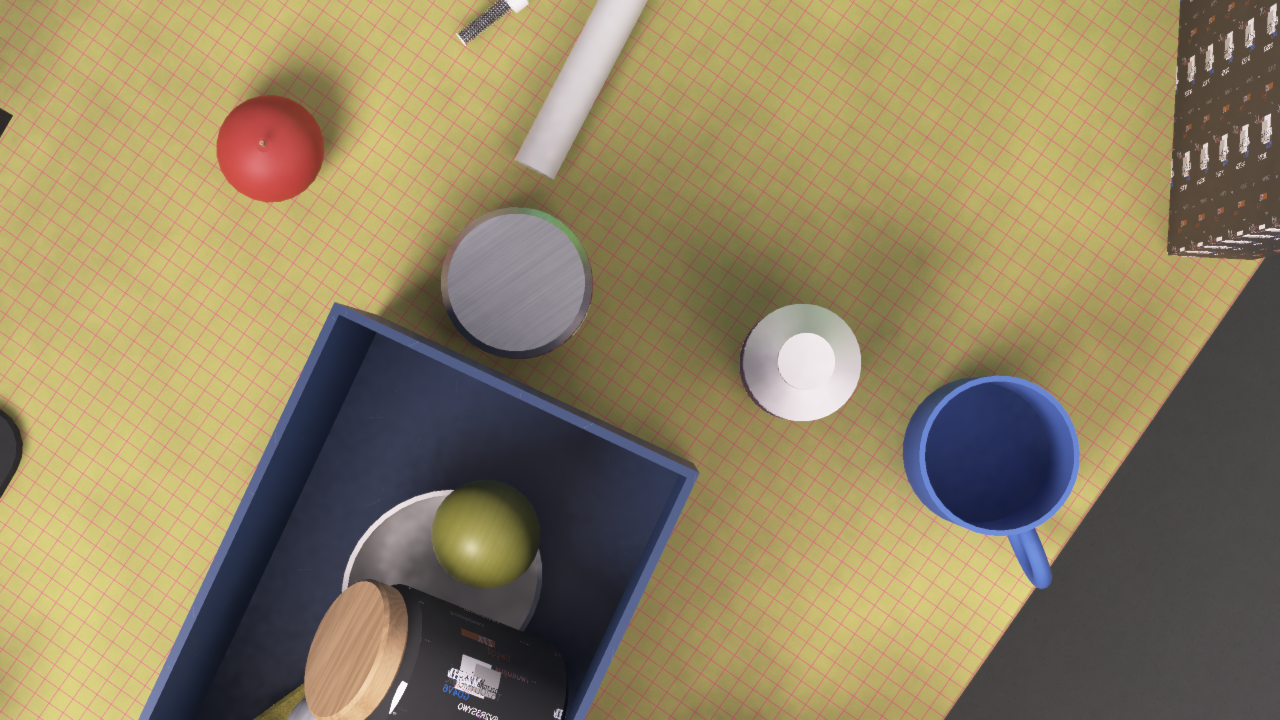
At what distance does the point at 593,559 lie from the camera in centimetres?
166.6

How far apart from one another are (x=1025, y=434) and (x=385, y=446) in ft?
1.20

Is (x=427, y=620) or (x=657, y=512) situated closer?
(x=427, y=620)

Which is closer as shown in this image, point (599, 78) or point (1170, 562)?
point (599, 78)

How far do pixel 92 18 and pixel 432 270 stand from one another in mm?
242

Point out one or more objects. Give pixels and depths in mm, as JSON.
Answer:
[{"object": "bottle", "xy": [800, 362], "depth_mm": 1533}, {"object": "mug", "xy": [994, 461], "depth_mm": 1664}]

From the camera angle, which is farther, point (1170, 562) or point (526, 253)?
point (1170, 562)

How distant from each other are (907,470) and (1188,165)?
0.23 meters

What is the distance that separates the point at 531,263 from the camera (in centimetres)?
163.6

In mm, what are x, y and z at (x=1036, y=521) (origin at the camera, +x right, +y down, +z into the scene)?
(212, 86, 1563)

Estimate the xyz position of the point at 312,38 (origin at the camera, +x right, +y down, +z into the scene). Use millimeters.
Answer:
(-187, -184, 1673)

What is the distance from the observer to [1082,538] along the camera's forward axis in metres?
2.39

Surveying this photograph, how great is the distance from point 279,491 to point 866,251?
0.37 metres

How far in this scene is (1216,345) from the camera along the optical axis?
239.1 cm

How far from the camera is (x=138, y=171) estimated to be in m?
1.67

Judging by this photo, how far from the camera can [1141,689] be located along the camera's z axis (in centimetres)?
238.8

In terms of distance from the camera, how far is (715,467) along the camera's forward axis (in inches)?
65.70

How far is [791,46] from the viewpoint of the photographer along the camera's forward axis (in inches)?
65.82
